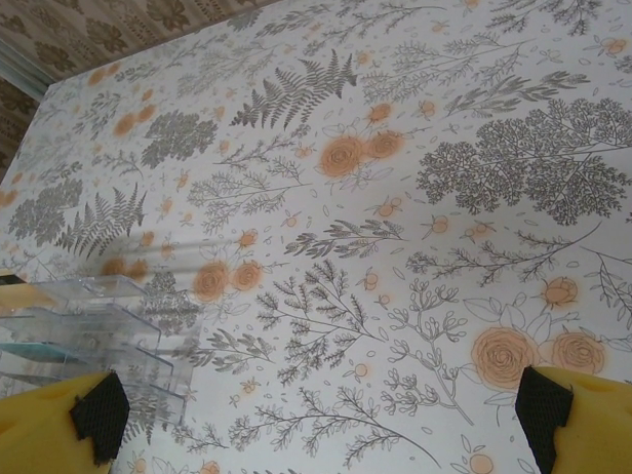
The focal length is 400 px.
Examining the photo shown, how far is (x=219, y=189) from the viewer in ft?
1.421

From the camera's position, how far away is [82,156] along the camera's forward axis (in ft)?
1.931

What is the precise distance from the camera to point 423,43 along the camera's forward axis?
39.3 cm

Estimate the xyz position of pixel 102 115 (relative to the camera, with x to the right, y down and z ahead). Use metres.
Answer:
(-0.331, -0.188, 0.615)

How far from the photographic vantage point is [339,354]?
30.4 centimetres

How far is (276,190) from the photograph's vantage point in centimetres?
39.7

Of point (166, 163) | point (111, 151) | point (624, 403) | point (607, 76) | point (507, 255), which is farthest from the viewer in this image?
point (111, 151)

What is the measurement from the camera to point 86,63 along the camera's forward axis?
740 mm

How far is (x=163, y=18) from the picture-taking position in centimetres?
62.9

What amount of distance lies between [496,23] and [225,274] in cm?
34.5

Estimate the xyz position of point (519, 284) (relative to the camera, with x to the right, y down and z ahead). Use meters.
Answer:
(0.138, 0.032, 0.269)

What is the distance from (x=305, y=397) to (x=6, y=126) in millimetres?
789

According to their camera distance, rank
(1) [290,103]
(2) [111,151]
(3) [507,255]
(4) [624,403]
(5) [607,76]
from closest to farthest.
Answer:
(4) [624,403], (3) [507,255], (5) [607,76], (1) [290,103], (2) [111,151]

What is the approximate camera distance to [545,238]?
0.274m

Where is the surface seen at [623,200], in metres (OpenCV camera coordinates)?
(0.205, -0.024, 0.263)

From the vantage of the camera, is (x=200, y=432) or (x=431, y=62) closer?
(x=200, y=432)

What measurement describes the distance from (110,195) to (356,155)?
33.7cm

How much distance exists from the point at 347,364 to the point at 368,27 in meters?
0.356

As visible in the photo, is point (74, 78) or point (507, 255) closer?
point (507, 255)

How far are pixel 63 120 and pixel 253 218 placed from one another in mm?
487

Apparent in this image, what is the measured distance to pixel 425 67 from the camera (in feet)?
1.247

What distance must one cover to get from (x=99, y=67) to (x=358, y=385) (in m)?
0.738

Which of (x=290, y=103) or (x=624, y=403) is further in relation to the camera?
(x=290, y=103)
